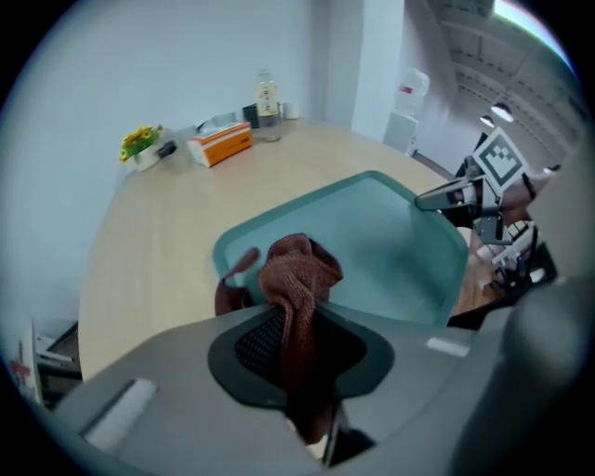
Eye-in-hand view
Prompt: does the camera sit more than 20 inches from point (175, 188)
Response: No

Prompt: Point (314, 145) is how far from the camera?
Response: Approximately 14.7 inches

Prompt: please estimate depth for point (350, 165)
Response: Approximately 12.0 inches

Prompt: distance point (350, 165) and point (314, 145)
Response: Approximately 5.7 inches

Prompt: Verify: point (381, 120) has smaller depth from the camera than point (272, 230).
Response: No

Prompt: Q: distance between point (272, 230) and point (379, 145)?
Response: Approximately 20.5 inches

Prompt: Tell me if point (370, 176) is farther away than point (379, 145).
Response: No

